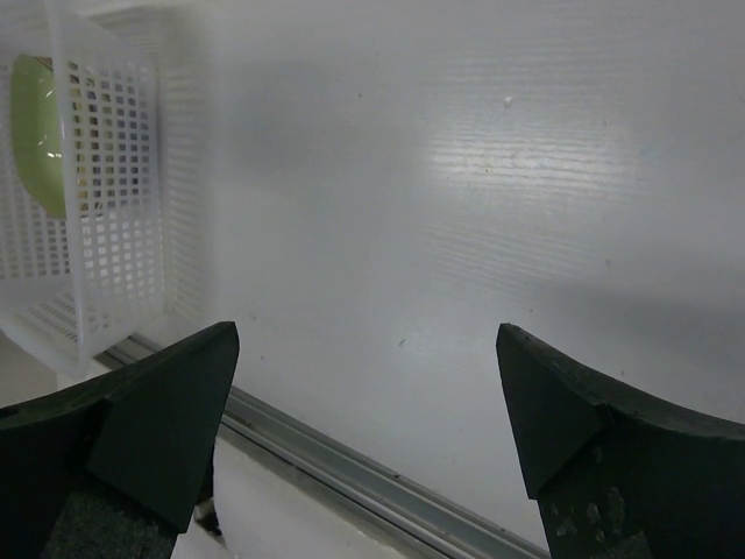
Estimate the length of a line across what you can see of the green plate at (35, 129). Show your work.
Physical span ≈ 13.9 cm
Opposite edges: (29, 54), (40, 204)
Span in pixels = sqrt((40 - 29)^2 + (204 - 54)^2) = 150 px
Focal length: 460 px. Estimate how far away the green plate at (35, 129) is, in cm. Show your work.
Distance = focal length * physical span / span in pixels = 460 * 13.9 / 150 = 42.6 cm
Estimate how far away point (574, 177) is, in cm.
25.0
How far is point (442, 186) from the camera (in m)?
0.296
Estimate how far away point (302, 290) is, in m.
0.383
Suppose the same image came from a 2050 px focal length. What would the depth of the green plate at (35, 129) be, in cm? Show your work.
Distance = focal length * physical span / span in pixels = 2050 * 13.9 / 150 = 190.0 cm
